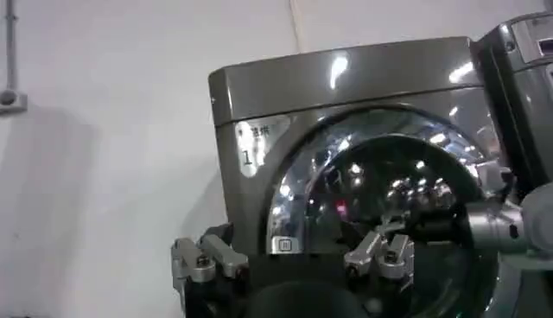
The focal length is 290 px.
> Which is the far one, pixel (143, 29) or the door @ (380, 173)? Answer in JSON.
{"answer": "pixel (143, 29)"}
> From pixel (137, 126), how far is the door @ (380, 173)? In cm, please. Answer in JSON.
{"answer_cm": 123}
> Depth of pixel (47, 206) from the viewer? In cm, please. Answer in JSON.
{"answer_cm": 133}
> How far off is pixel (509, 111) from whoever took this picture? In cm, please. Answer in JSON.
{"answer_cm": 75}
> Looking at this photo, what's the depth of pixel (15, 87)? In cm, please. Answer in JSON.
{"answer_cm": 142}
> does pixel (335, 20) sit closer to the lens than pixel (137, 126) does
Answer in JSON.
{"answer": false}
